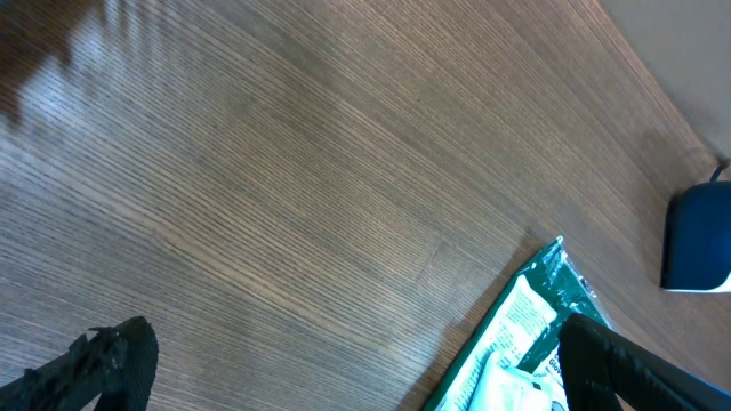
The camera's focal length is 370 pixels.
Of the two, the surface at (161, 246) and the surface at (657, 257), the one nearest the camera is the surface at (161, 246).
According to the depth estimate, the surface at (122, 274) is 20 cm from the camera.
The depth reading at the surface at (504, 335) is 29 cm.
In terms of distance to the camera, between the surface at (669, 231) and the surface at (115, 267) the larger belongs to the surface at (669, 231).
